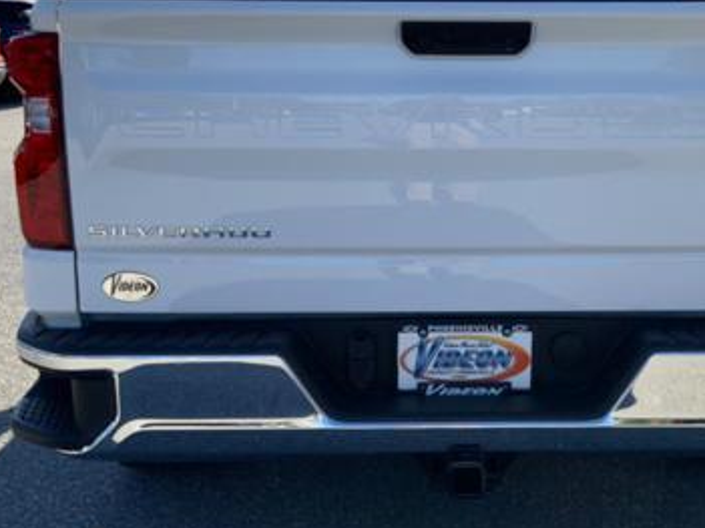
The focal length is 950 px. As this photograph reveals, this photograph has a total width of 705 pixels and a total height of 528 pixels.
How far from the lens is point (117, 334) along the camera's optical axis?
2.49 metres

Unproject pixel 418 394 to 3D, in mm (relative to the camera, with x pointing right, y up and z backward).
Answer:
(178, -343, -2548)

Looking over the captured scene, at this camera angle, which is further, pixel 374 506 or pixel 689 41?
pixel 374 506

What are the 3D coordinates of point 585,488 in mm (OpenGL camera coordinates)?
(843, -811, -3444)

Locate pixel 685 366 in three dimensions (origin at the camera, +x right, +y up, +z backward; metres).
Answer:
(0.82, -0.25, -2.30)

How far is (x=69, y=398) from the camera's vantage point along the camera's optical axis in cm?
263

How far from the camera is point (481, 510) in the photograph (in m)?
3.33

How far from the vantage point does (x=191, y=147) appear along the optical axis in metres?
2.37

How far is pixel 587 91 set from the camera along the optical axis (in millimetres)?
2281

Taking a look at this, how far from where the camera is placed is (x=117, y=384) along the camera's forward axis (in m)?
2.45

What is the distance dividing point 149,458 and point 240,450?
247 mm

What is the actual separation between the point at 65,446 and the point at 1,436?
64.9 inches

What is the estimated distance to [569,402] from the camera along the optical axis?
8.14ft

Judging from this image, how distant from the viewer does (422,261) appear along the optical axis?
2.41m

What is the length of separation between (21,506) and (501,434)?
73.7 inches

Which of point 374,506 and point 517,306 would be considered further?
point 374,506

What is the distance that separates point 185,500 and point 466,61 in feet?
6.51

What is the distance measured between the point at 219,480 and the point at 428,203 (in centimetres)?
171

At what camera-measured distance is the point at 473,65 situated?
2305 millimetres

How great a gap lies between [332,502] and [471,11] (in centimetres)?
187

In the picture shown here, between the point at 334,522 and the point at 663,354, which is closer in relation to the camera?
the point at 663,354
